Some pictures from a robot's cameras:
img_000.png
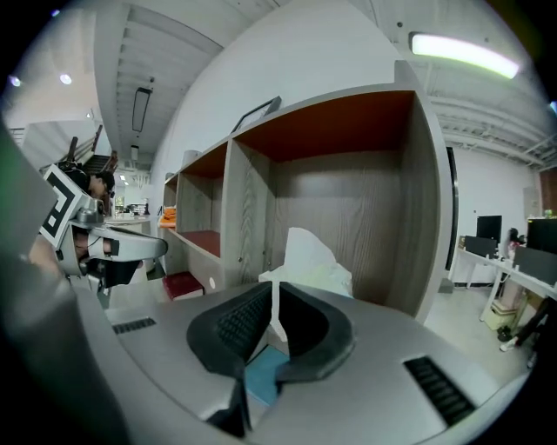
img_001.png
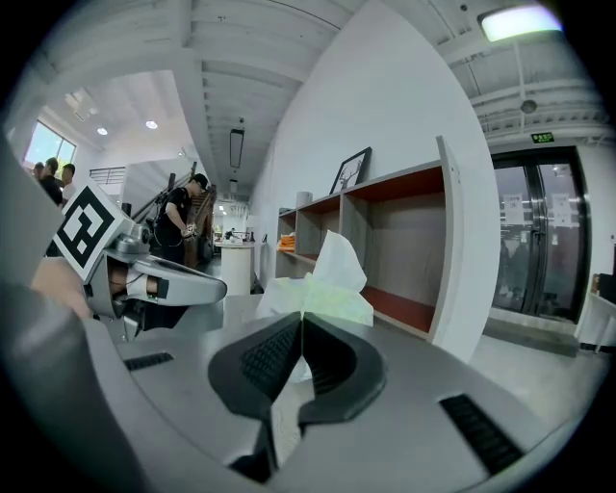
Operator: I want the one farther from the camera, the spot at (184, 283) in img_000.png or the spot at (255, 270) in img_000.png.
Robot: The spot at (184, 283) in img_000.png
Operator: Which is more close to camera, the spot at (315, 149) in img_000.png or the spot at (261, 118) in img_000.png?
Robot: The spot at (261, 118) in img_000.png
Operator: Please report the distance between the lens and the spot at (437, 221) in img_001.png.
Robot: Approx. 26.3cm
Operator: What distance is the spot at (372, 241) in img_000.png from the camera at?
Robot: Approx. 18.8cm
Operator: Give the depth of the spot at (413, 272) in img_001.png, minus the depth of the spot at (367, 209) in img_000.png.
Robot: 12.0cm
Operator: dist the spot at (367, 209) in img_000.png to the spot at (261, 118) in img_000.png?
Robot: Approx. 21.3cm
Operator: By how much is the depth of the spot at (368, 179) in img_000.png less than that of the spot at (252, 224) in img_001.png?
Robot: 180.2cm
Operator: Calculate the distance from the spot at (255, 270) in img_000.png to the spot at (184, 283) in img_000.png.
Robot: Approx. 54.2cm
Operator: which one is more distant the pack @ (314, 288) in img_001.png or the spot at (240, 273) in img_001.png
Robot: The spot at (240, 273) in img_001.png
